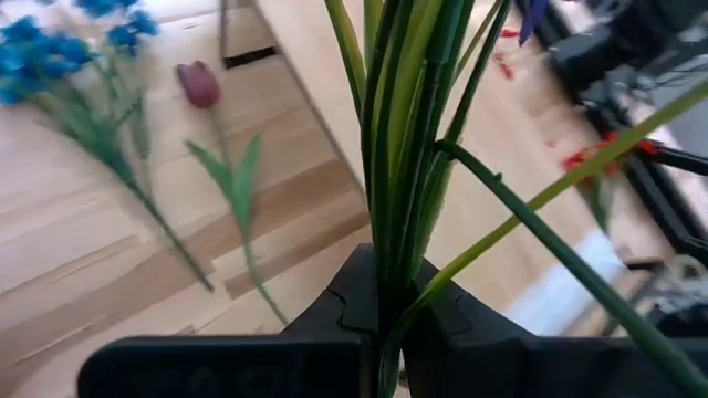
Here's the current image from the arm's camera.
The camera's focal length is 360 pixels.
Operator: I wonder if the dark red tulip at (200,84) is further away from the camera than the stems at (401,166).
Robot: yes
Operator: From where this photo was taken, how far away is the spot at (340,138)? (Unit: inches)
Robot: about 10.6 in
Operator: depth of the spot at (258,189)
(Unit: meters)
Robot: about 0.383 m
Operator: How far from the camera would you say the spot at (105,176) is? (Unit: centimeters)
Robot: about 33.6 cm
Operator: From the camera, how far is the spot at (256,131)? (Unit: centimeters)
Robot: about 40.1 cm
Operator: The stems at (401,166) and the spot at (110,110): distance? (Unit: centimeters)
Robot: about 37.9 cm
